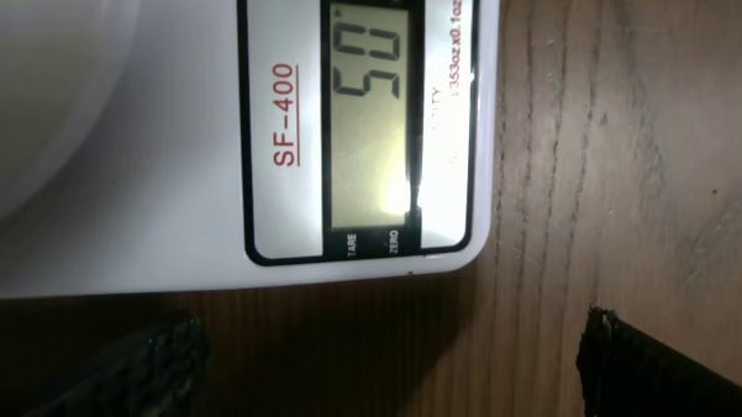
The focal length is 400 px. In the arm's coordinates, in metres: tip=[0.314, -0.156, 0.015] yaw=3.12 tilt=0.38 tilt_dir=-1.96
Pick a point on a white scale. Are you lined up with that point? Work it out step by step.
White scale: pixel (280, 164)
Going straight down, the gripper lands at: (381, 297)
Offset right in the picture ≈ -0.026 m
Offset up in the picture ≈ 0.040 m
Picture right, in the arm's axes = (cos(yaw), sin(yaw)) = (cos(3.12), sin(3.12)) = (-1.000, 0.022)
Picture up, in the arm's axes = (-sin(yaw), cos(yaw)) = (-0.022, -1.000)
Move = offset right · picture right + offset up · picture up = -0.026 · (-1.000, 0.022) + 0.040 · (-0.022, -1.000) = (0.025, -0.041) m
Target = tip + move = (0.314, -0.156) + (0.025, -0.041) = (0.339, -0.197) m
Distance to move = √(0.025² + (-0.041)²) = 0.048 m
Lined up (within 0.02 m)? 0.048 ≥ 0.02, so no
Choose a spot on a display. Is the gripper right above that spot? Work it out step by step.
Display: pixel (368, 28)
Going straight down, the gripper lands at: (381, 297)
Offset right in the picture ≈ -0.006 m
Offset up in the picture ≈ 0.072 m
Picture right, in the arm's axes = (cos(yaw), sin(yaw)) = (cos(3.12), sin(3.12)) = (-1.000, 0.022)
Picture up, in the arm's axes = (-sin(yaw), cos(yaw)) = (-0.022, -1.000)
Move = offset right · picture right + offset up · picture up = -0.006 · (-1.000, 0.022) + 0.072 · (-0.022, -1.000) = (0.004, -0.072) m
Target = tip + move = (0.314, -0.156) + (0.004, -0.072) = (0.318, -0.228) m
Distance to move = √(0.004² + (-0.072)²) = 0.072 m
Lined up (within 0.02 m)? 0.072 ≥ 0.02, so no
